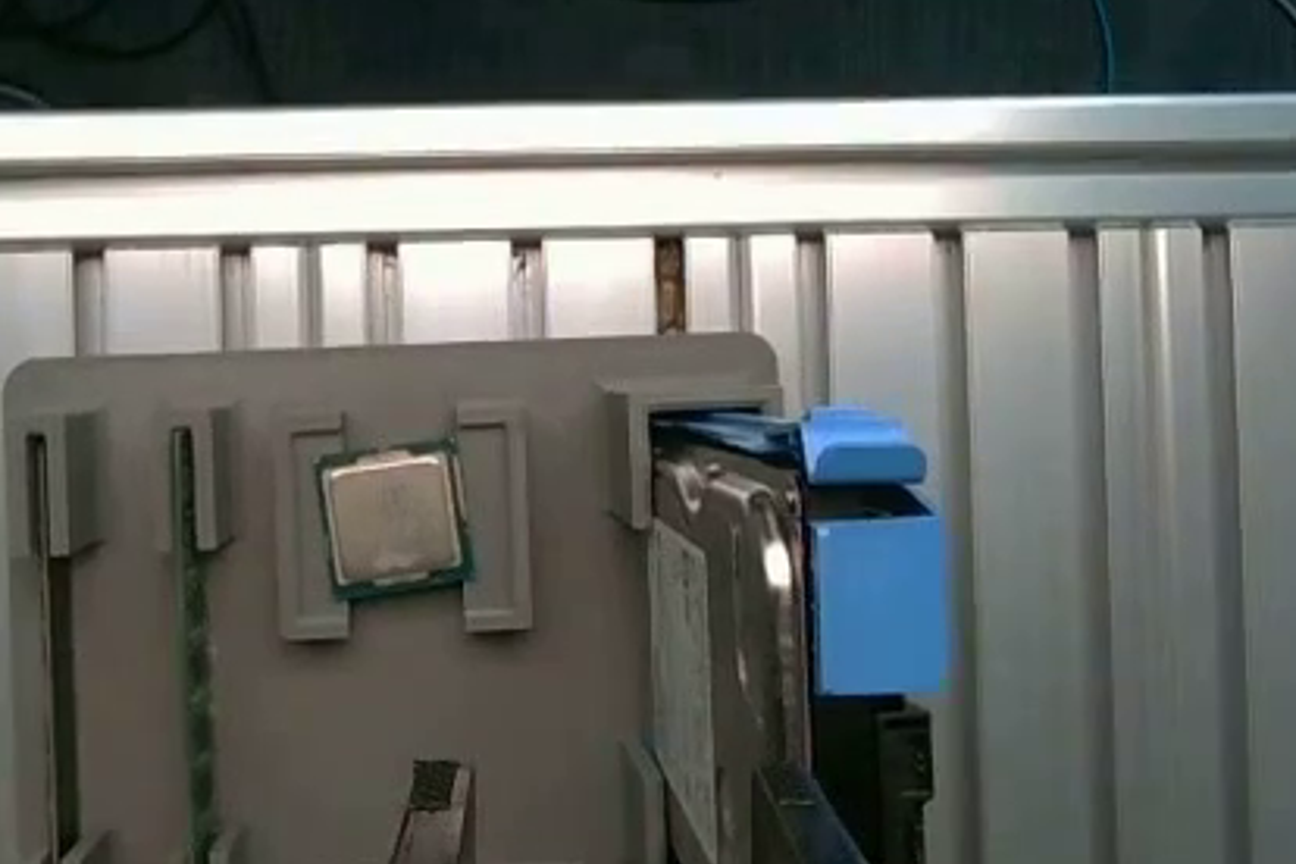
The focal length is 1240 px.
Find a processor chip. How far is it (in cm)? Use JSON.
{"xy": [396, 524], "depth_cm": 32.0}
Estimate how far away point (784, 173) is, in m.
0.349
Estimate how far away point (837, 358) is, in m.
0.348
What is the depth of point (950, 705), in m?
0.347
